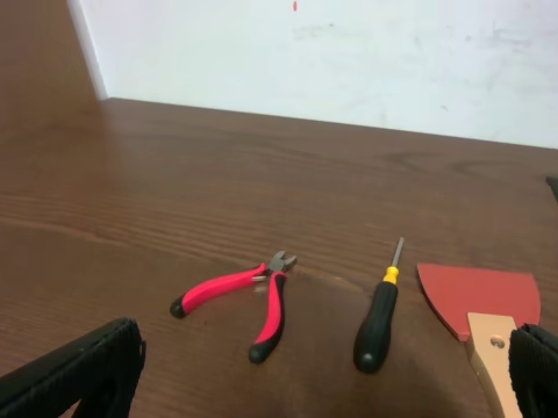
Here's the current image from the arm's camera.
Is the pliers located at column 276, row 304 less than 90 millimeters from where the fingers end? (Y/N) -> N
